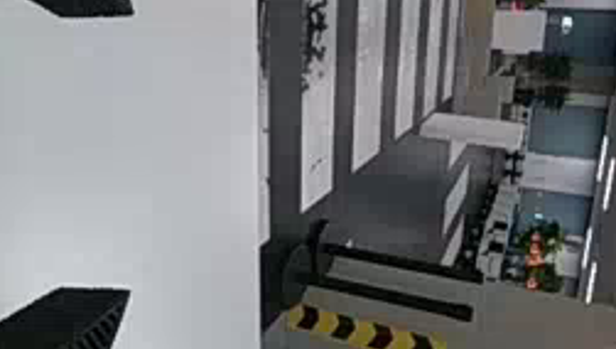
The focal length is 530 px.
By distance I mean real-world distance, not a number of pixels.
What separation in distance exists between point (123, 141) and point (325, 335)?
2.352 m

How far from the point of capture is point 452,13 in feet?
18.459

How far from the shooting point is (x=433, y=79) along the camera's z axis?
16.887 ft

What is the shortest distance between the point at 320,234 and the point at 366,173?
84.2 cm

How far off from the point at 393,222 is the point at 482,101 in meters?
3.447

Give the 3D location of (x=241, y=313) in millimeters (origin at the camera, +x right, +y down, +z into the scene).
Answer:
(-87, 182, 708)

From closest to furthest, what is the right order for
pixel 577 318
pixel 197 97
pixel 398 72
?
pixel 197 97 < pixel 577 318 < pixel 398 72

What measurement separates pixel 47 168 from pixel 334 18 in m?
2.511

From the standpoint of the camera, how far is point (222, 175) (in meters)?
0.618

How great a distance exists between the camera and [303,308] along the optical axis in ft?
8.986

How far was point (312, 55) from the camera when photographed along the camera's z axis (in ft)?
8.433

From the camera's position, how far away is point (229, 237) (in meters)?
0.654

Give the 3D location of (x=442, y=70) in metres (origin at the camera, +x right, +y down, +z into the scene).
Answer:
(1.434, -1.111, 5.583)

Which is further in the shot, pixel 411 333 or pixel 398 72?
pixel 398 72

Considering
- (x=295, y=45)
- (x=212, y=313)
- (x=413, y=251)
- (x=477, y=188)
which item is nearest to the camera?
(x=212, y=313)

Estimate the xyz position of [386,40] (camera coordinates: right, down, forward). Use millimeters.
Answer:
(538, -918, 3601)

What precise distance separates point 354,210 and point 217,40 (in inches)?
117.08

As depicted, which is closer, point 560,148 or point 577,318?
point 577,318

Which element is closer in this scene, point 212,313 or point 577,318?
point 212,313

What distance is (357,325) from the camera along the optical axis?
2.608 meters

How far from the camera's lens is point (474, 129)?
4.988 meters

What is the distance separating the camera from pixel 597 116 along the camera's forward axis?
12900mm

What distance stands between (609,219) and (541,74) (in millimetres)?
4313
